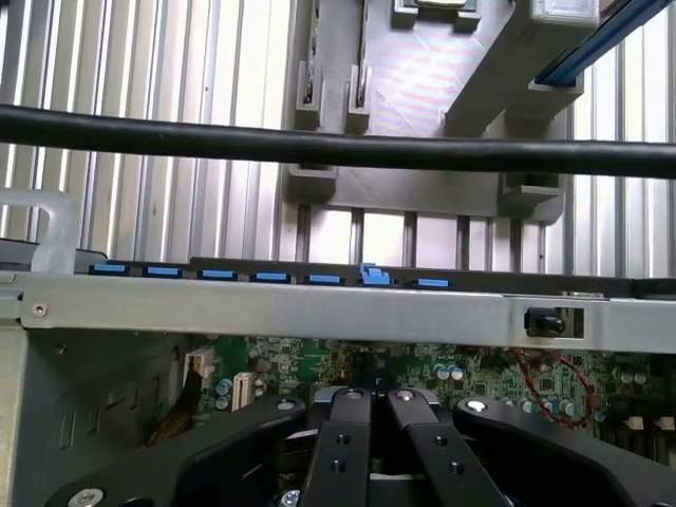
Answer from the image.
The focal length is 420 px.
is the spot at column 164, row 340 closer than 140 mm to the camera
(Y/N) N
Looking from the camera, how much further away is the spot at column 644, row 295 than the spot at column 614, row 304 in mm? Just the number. 143
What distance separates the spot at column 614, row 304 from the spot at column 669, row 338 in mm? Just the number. 20
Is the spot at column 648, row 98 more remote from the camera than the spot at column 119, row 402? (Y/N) Y
